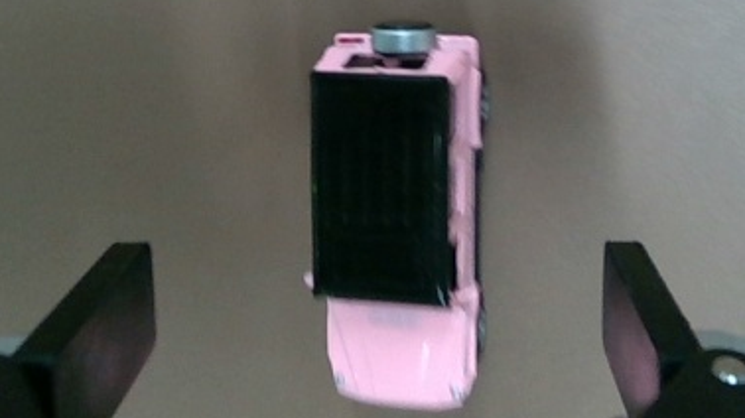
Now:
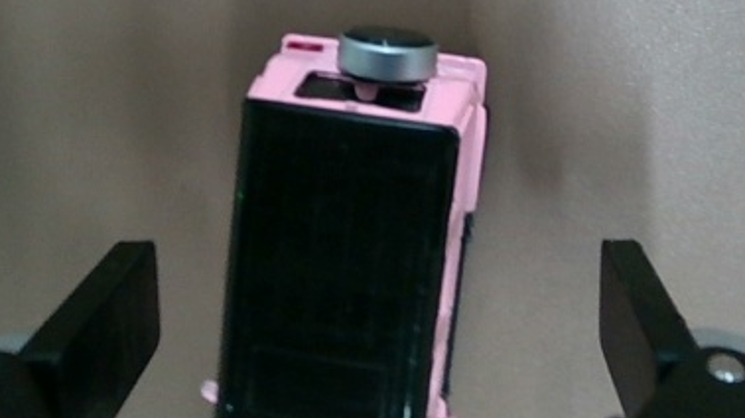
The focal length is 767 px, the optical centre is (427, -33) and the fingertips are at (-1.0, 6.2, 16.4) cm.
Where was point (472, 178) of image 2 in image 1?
[471, 119]
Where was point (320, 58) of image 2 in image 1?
[360, 46]
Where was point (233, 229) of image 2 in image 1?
[312, 160]
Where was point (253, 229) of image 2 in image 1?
[324, 158]
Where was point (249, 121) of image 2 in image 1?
[314, 86]
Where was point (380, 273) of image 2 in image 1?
[409, 177]
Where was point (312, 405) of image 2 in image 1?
[375, 270]
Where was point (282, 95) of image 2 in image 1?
[334, 68]
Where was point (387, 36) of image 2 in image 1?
[402, 24]
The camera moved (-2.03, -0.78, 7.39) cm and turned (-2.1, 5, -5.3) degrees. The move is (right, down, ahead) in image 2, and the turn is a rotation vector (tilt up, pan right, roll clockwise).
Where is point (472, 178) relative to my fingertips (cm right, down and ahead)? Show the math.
Same point in image 1: (471, 119)
Lens distortion: small
With the camera's turn undone = (471, 119) rotated by (2.1, -5, 5.3) degrees = (391, 90)
Parallax in y = 90 - 178 = -88 px
Pixels from centre = 90 - (-33) = 123 px
Depth = (focal length * move down - pixels from centre * move ahead) / parallax = (767 * (-0.78) - 123 * 7.39) / (-88) = (-598.26 - 908.97) / (-88) = -1507.23 / (-88) = 17.1 cm
Right of the camera = (x - centre x) * depth / focal length = (472 - 427) * 17.1 / 767 = 1.0 cm
Down from the camera = (y - centre y) * depth / focal length = (178 - (-33)) * 17.1 / 767 = 4.7 cm
Offset = (right, down, depth) - fingertips = (1.0, 4.7, 17.1) - (-1.0, 6.2, 16.4) = (2.0, -1.5, 0.7) cm
Would closing now pinch that exact spot? maybe
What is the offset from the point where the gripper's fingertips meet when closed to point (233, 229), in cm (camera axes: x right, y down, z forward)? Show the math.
Same point in image 1: (312, 160)
Lens distortion: small
With the camera's turn undone = (312, 160) rotated by (2.1, -5, 5.3) degrees = (227, 119)
Parallax in y = 119 - 229 = -110 px
Pixels from centre = 119 - (-33) = 152 px
Depth = (focal length * move down - pixels from centre * move ahead) / parallax = (767 * (-0.78) - 152 * 7.39) / (-110) = (-598.26 - 1123.28) / (-110) = -1721.54 / (-110) = 15.7 cm
Right of the camera = (x - centre x) * depth / focal length = (233 - 427) * 15.7 / 767 = -4.0 cm
Down from the camera = (y - centre y) * depth / focal length = (229 - (-33)) * 15.7 / 767 = 5.4 cm
Offset = (right, down, depth) - fingertips = (-4.0, 5.4, 15.7) - (-1.0, 6.2, 16.4) = (-3.0, -0.8, -0.7) cm
Would closing now pinch that exact spot? maybe
